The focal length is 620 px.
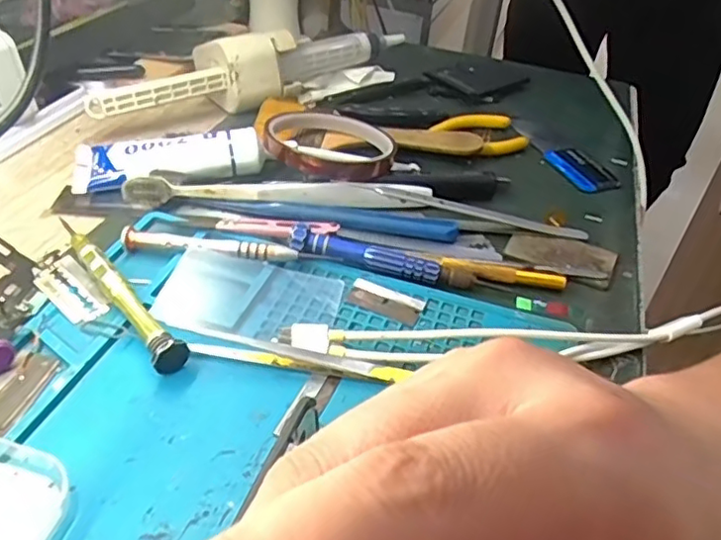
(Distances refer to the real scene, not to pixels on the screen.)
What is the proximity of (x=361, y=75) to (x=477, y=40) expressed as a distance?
195.0 cm

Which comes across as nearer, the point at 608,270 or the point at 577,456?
the point at 577,456

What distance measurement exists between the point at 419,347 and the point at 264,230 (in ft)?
0.374

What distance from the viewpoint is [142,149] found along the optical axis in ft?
1.266

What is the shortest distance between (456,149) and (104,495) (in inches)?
12.06

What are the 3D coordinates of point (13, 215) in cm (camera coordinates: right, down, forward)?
(-20.2, -3.2, 36.1)

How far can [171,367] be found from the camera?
26.9cm

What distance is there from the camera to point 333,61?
0.505 metres

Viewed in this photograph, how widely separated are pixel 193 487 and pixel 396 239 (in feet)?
0.604

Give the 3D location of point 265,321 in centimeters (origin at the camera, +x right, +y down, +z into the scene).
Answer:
(-4.6, 2.5, 30.2)

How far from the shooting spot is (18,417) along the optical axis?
9.88 inches

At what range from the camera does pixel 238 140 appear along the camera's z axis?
15.32 inches

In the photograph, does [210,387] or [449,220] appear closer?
[210,387]

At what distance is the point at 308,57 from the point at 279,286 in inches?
9.65

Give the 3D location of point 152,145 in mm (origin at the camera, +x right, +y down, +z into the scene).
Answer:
(-130, -78, 388)

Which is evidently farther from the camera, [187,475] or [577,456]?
[187,475]

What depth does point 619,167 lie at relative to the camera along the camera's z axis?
446 millimetres

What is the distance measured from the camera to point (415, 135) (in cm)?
43.9

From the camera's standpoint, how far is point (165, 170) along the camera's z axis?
0.379 m

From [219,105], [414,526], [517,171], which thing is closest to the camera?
[414,526]

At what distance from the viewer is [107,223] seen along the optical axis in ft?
1.191

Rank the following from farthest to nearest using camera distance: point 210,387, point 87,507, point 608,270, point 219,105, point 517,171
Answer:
point 219,105
point 517,171
point 608,270
point 210,387
point 87,507

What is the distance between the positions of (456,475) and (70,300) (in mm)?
261
